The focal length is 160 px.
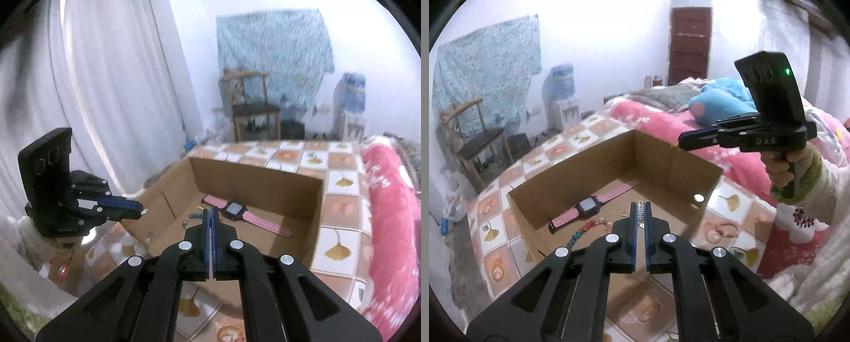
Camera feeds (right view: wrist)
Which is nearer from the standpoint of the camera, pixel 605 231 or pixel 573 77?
pixel 605 231

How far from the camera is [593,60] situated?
156.3 centimetres

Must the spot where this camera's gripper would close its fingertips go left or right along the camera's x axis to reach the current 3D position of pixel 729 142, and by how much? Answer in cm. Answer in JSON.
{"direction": "right", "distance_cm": 9.2}

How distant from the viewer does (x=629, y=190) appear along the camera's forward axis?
36.7 centimetres

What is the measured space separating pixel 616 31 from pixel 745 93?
71.63 inches

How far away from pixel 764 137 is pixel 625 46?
7.602 ft

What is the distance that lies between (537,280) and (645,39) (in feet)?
8.979

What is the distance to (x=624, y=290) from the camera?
0.645 ft

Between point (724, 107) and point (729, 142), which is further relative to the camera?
point (724, 107)

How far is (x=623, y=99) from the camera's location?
751mm

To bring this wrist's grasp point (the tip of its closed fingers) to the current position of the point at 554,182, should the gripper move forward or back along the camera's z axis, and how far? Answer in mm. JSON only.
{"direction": "forward", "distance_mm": 131}

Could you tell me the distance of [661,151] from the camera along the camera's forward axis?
33.4 centimetres

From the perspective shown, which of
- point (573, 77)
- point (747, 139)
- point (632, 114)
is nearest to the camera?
point (747, 139)

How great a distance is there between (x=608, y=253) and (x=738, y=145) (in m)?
0.148

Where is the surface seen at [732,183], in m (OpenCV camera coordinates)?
(0.238, 0.040, 0.375)

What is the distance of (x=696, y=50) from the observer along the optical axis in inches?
79.67

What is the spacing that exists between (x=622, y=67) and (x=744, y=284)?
2.352 m

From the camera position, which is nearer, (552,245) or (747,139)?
(747,139)

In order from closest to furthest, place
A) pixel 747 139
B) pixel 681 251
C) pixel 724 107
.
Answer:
pixel 681 251 → pixel 747 139 → pixel 724 107

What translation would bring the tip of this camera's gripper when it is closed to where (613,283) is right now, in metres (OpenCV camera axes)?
(-0.044, 0.148, 0.076)

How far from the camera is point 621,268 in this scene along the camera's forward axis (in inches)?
2.63

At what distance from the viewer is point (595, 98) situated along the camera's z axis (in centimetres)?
187.1

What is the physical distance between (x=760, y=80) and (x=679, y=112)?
586mm

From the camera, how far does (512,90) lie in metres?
1.083

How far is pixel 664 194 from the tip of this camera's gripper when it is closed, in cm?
23.8

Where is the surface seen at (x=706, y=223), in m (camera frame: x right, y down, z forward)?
(0.132, 0.112, 0.297)

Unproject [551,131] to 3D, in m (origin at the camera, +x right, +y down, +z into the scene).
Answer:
(-1.043, -0.424, 1.643)
